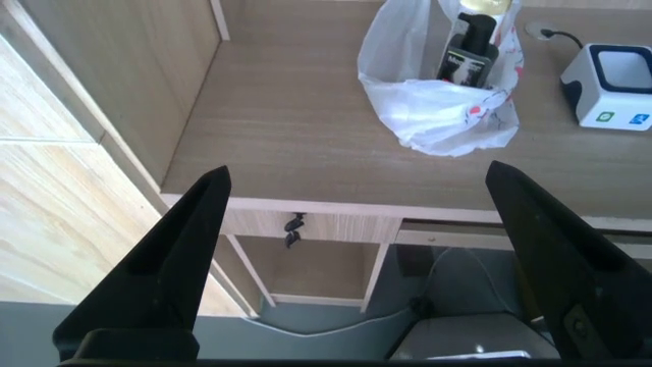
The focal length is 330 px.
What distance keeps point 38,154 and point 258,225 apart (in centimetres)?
27.9

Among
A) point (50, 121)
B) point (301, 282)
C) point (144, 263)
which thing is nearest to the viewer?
point (144, 263)

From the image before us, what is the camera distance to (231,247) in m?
0.71

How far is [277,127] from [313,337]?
0.75 meters

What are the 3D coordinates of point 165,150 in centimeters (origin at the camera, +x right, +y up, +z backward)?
(-21.7, 5.3, -43.9)

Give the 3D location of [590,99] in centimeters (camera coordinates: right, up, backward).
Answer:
(37.2, 13.0, -47.4)

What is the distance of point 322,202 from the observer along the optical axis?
422 mm

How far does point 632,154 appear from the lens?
0.47m

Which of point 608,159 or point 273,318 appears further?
point 273,318

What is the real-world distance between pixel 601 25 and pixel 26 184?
38.50 inches

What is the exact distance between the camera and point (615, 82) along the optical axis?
1.527 feet

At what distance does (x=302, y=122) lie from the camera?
49.7cm

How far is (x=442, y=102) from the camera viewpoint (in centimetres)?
40.8

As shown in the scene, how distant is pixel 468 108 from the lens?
0.41 meters

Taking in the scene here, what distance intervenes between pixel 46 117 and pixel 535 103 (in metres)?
0.63

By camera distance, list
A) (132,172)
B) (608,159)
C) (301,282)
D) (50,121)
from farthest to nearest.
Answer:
(301,282)
(608,159)
(132,172)
(50,121)

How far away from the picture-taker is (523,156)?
1.533ft

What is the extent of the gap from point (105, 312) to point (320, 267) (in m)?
0.97

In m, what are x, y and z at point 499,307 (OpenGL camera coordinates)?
(0.536, -0.368, -1.048)

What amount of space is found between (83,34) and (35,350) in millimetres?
1189

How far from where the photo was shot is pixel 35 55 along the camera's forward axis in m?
0.25

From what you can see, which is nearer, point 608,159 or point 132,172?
point 132,172
